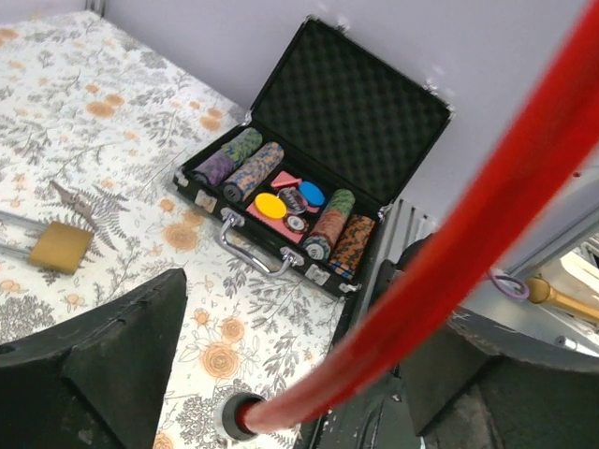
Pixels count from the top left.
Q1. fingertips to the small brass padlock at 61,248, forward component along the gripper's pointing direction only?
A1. 17.5 cm

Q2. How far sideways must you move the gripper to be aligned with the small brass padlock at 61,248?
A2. left by 24.1 cm

